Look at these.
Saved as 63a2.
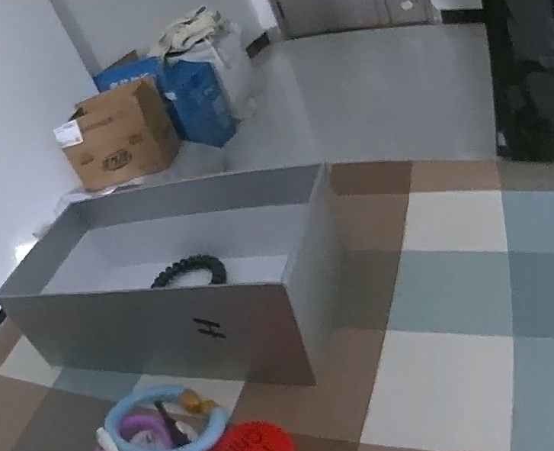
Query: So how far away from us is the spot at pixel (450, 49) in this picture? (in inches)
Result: 71.5 in from the camera.
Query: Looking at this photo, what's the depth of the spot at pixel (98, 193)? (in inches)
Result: Depth: 47.7 in.
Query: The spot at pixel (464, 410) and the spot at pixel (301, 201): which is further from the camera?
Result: That's the spot at pixel (301, 201).
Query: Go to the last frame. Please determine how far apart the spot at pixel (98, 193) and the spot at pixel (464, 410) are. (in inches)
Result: Around 46.8 in.
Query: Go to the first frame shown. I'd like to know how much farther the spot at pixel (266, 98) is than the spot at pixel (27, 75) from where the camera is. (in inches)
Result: The spot at pixel (266, 98) sits 26.3 in further back.
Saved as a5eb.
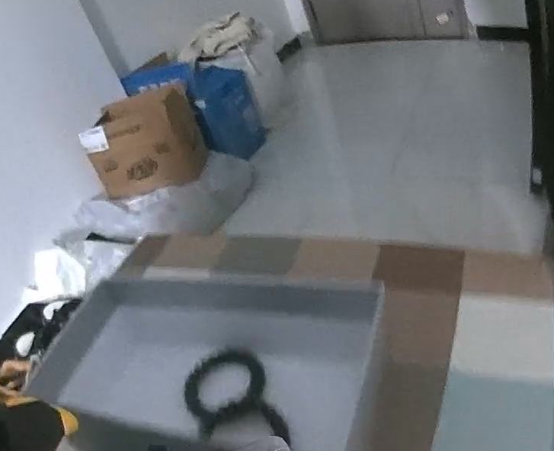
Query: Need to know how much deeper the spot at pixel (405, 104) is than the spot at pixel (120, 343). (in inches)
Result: That's about 50.6 in.
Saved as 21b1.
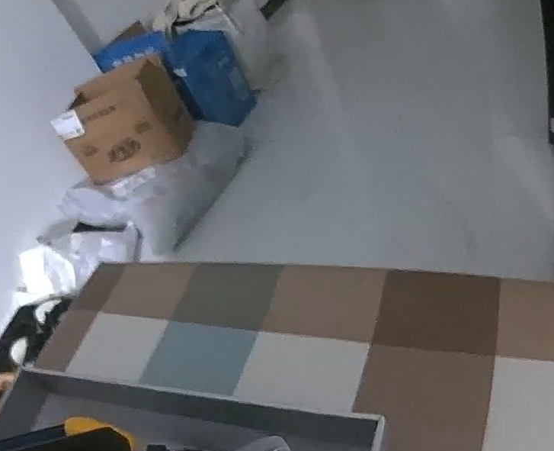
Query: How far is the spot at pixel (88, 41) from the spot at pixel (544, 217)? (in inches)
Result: Straight line: 48.0 in.
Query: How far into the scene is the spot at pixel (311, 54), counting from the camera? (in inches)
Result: Somewhere near 63.4 in.
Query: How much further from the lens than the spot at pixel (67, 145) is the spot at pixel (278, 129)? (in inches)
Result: The spot at pixel (278, 129) sits 9.1 in further back.
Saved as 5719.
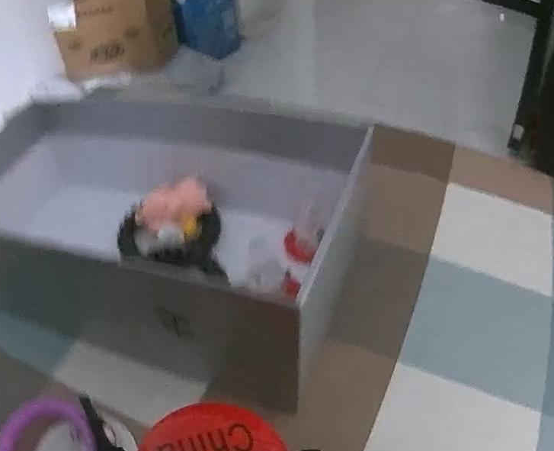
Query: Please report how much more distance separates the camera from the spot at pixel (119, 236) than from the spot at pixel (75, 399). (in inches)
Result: Around 2.3 in deeper.
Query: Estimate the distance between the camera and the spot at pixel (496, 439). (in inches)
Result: It's 5.7 in away.
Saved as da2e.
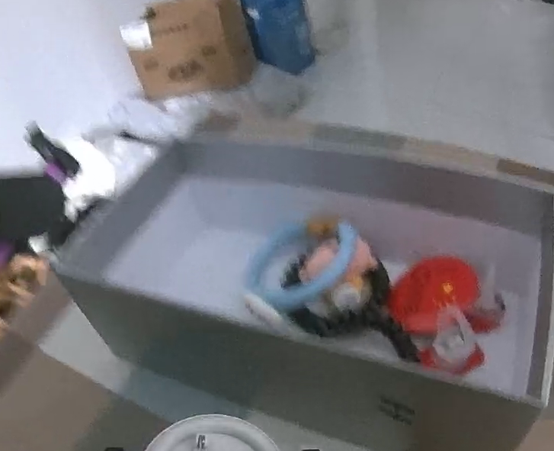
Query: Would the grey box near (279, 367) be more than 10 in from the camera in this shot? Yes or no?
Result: no
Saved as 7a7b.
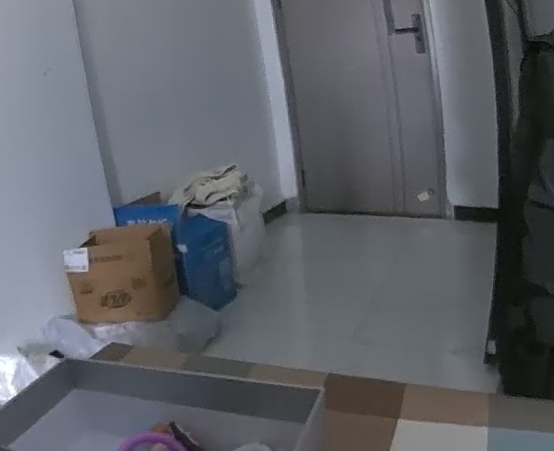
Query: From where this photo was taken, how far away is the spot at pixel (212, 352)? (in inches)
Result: It's roughly 48.7 in from the lens.
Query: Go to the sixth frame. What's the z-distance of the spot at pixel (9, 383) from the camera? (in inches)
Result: Around 37.8 in.
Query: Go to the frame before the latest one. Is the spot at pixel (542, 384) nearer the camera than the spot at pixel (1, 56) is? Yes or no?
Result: yes
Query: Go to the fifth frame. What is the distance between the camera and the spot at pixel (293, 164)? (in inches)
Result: About 8.4 in from the camera.
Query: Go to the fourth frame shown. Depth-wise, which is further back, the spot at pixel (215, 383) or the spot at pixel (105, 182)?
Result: The spot at pixel (105, 182) lies farther out.
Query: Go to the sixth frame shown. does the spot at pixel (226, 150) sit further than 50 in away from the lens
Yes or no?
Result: yes
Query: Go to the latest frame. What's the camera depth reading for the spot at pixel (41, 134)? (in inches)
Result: Looks like 45.9 in.
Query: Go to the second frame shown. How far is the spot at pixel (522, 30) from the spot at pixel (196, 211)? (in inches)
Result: Just about 74.8 in.
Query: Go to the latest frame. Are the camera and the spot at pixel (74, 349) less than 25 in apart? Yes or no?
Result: no
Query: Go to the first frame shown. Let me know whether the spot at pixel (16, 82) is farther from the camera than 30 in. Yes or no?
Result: yes
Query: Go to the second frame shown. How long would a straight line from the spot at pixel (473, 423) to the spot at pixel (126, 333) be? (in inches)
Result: I'd say 8.9 in.
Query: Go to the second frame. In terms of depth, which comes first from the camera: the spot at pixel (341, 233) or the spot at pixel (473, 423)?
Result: That would be the spot at pixel (473, 423).
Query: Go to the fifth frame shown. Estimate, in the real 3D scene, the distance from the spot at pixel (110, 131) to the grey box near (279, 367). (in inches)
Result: That's roughly 43.5 in.
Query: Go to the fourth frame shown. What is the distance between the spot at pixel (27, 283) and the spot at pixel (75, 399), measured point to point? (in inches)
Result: ~2.0 in
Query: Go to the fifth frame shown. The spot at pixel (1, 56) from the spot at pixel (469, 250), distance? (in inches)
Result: About 39.7 in apart.
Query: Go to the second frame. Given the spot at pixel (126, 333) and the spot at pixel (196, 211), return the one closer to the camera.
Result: Should be the spot at pixel (126, 333).
